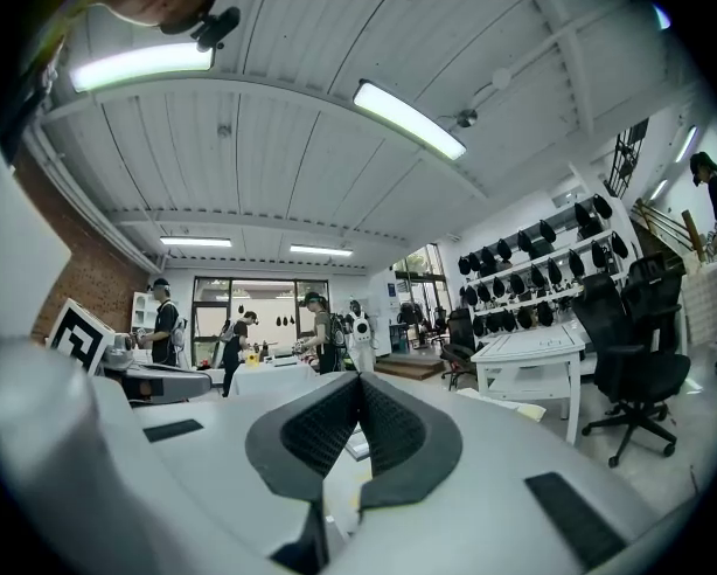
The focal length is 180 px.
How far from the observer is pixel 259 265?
4116 mm

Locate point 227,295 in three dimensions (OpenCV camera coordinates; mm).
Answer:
(-3308, 196, 3870)

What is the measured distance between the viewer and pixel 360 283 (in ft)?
17.65

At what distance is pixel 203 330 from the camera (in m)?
3.44

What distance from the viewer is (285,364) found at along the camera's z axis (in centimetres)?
165.9

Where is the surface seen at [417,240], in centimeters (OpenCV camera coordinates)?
(128.8, -103.4, 368.4)

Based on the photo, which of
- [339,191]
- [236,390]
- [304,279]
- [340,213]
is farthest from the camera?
[304,279]

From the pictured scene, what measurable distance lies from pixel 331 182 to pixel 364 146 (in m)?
0.66

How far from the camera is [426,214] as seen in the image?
9.911 ft

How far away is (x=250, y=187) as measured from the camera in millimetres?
1905

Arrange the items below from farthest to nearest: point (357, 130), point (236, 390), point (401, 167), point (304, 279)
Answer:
point (304, 279)
point (401, 167)
point (357, 130)
point (236, 390)

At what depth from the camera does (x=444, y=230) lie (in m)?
3.14

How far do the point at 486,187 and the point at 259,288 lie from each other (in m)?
5.32

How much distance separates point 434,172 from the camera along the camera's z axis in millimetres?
2033

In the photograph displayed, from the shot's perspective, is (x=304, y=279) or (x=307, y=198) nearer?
(x=307, y=198)

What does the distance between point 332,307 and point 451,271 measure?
14.190 ft

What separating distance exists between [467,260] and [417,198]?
1.25 meters

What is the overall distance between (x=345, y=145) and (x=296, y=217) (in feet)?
4.88

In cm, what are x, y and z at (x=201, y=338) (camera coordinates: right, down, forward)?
(-377.5, 122.9, 335.8)

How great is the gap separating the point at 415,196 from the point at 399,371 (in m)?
3.22

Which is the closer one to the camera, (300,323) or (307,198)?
(307,198)

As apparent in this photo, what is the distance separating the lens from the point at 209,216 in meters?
2.08

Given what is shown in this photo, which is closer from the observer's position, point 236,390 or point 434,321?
point 236,390
